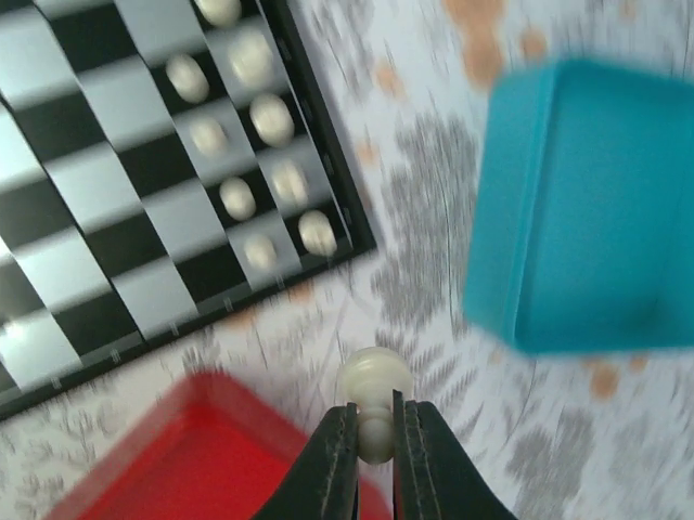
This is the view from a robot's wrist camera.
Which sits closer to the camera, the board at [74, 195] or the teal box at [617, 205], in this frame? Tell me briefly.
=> The board, by the look of it.
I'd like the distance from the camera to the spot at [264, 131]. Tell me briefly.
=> Maybe 25.0 cm.
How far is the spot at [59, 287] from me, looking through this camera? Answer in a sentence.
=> It's roughly 24.5 cm from the lens.
